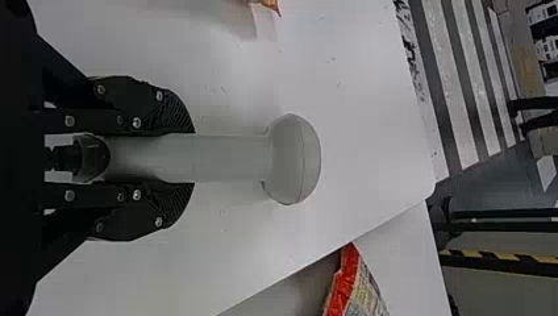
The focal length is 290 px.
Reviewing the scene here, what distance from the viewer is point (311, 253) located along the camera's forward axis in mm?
279

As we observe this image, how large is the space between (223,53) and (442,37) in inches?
133.37

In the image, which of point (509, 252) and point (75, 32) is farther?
point (509, 252)

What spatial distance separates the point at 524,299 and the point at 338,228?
6.909ft

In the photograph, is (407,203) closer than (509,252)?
Yes

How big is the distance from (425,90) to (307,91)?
246.5cm

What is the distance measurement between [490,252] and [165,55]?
89.99 inches

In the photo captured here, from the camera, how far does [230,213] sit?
0.232 meters

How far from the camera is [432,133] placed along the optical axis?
2365 millimetres

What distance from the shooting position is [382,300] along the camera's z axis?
0.362m

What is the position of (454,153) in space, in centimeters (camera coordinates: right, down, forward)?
(157.3, -3.1, 261.1)

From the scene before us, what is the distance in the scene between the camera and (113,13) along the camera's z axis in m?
0.199

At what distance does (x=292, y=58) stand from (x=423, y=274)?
432mm

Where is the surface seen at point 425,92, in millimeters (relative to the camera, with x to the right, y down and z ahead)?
(1206, -543, 2412)

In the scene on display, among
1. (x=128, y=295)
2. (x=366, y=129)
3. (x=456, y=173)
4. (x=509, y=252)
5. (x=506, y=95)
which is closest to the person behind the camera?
(x=128, y=295)

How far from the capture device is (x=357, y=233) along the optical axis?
1.074 ft

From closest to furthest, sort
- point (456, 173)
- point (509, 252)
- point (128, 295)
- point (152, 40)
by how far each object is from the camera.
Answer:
point (128, 295) < point (152, 40) < point (509, 252) < point (456, 173)

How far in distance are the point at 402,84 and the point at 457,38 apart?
3539mm

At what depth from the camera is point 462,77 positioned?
313.5cm

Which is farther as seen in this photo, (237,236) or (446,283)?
(446,283)

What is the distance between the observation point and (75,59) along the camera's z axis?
179 millimetres

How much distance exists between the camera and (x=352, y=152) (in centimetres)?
34.7

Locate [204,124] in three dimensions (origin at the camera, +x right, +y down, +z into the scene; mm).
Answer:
(-63, -26, 229)
